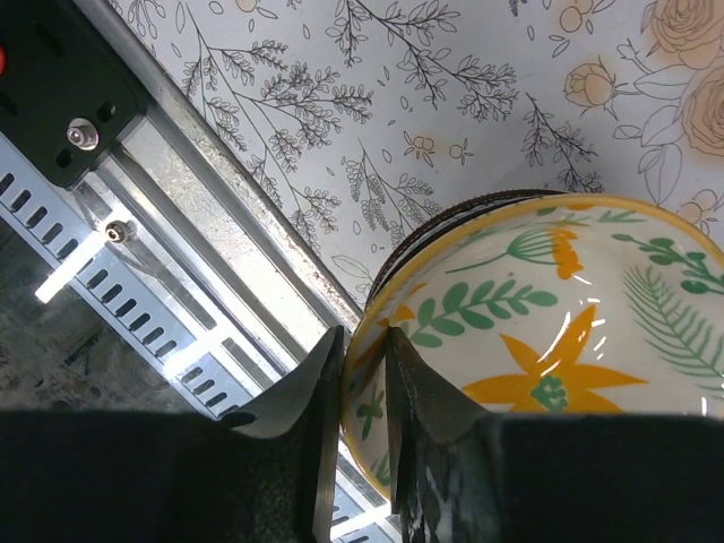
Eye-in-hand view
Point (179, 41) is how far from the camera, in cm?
19.3 cm.
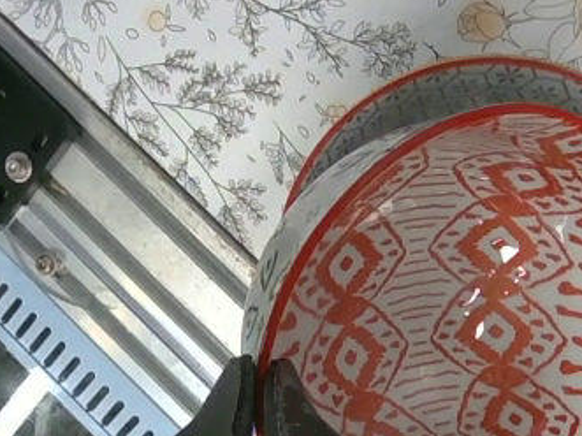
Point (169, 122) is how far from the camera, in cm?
33.2 cm.
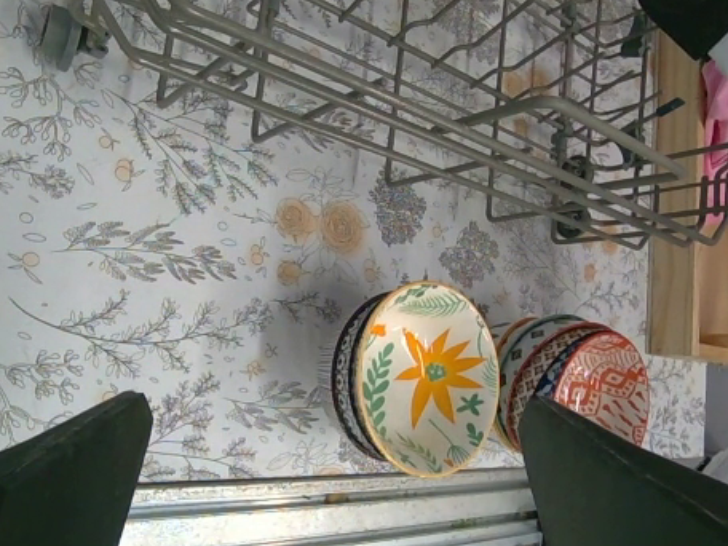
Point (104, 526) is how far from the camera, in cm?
11.8 cm.
